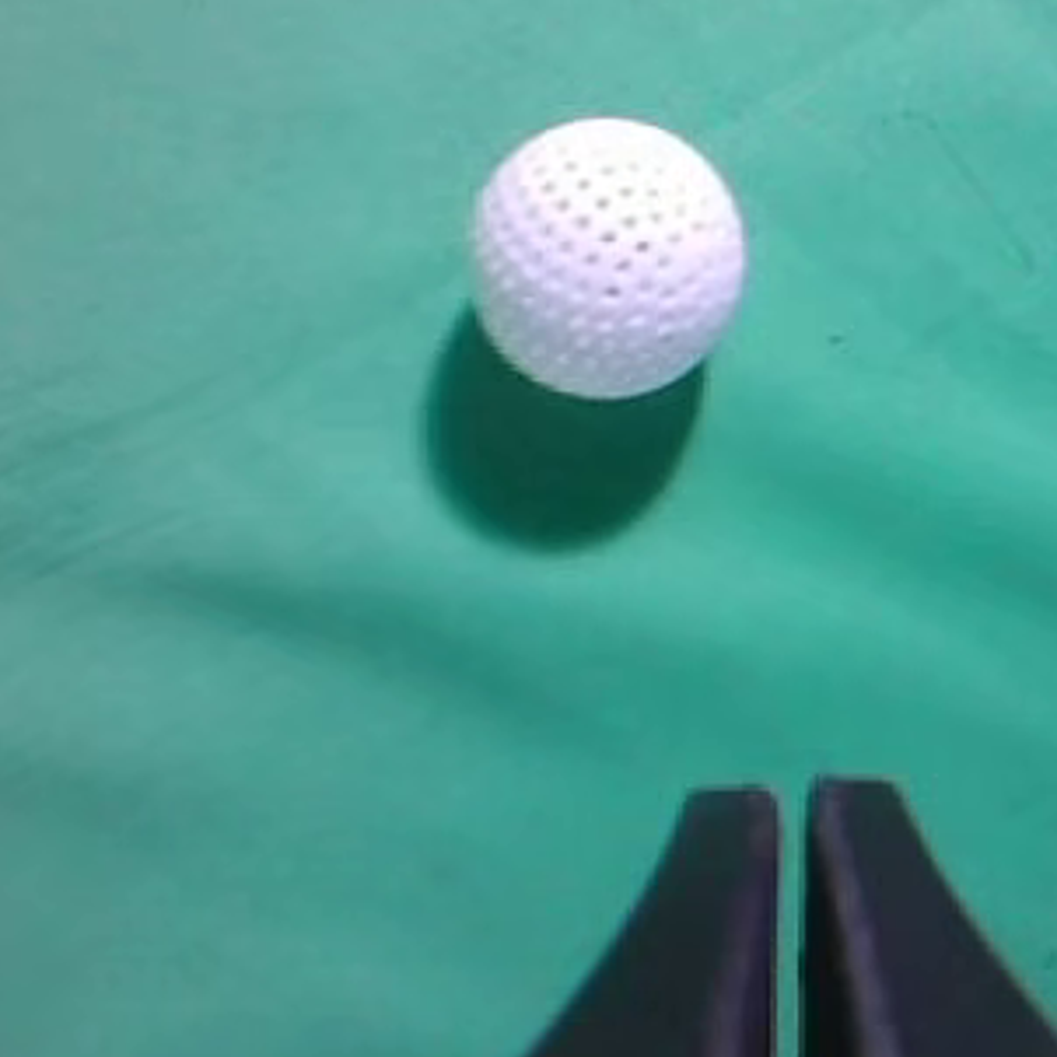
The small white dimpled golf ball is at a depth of 23 cm.
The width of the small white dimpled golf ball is 4 cm.
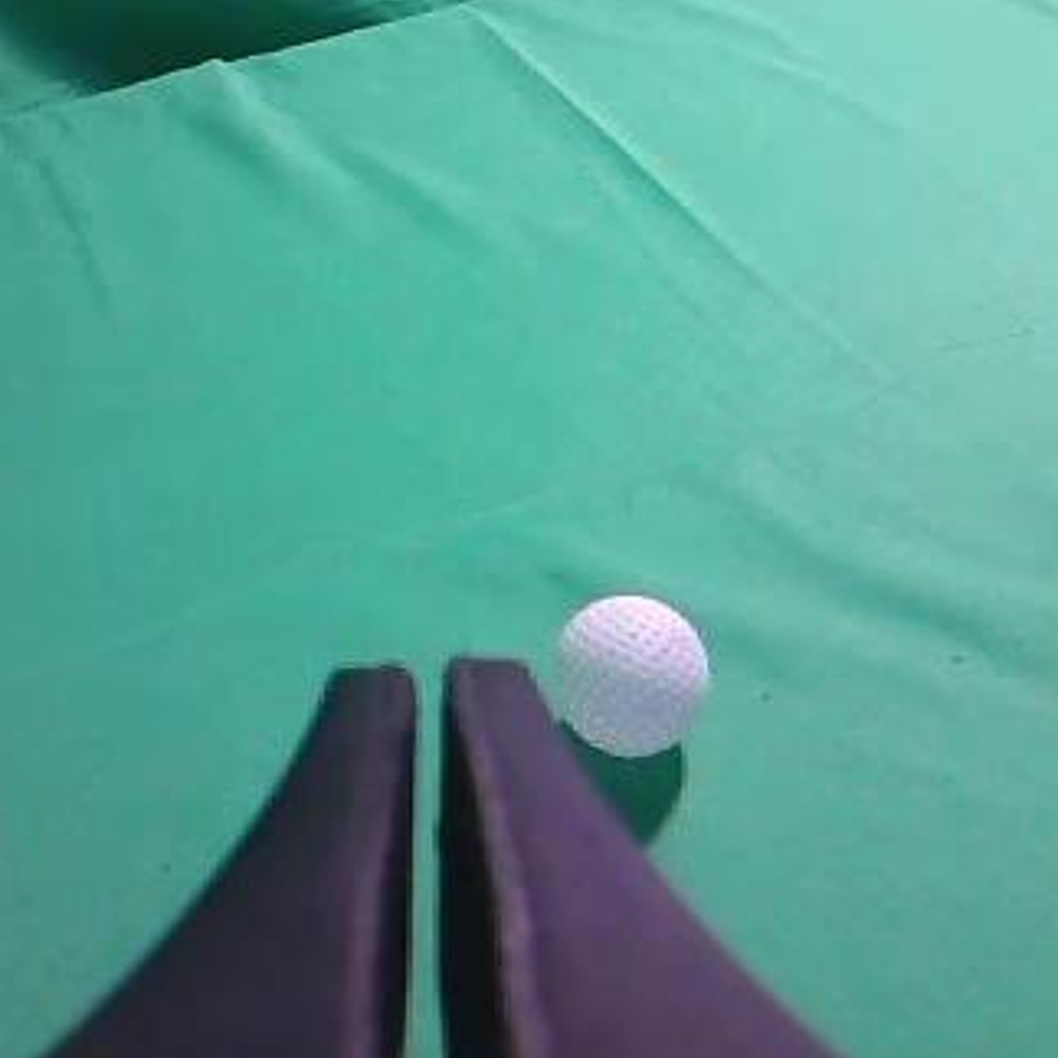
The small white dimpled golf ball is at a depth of 40 cm.
